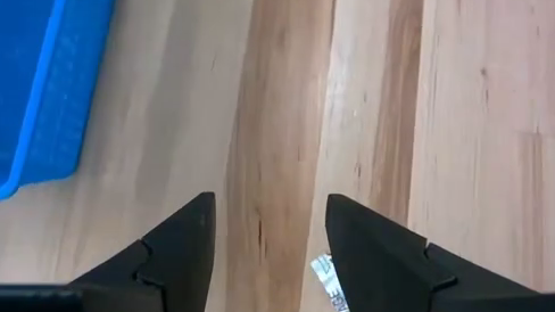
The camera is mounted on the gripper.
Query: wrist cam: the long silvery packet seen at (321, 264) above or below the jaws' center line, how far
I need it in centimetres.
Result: Down by 5.1cm.
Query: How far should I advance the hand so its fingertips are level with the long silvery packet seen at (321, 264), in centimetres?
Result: ~4.5cm.
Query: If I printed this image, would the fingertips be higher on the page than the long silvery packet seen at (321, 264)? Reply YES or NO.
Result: YES.
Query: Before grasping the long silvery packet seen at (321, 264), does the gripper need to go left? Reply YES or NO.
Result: NO.
